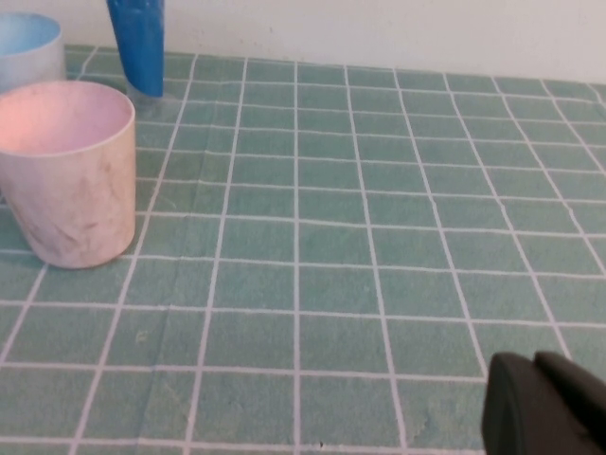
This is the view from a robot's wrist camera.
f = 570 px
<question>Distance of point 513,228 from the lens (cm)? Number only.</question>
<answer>37.5</answer>
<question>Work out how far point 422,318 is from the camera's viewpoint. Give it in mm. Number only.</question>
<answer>310</answer>
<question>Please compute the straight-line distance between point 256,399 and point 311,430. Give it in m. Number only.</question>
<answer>0.029</answer>
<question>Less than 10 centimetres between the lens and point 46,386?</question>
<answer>no</answer>
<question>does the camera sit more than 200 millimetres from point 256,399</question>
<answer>yes</answer>
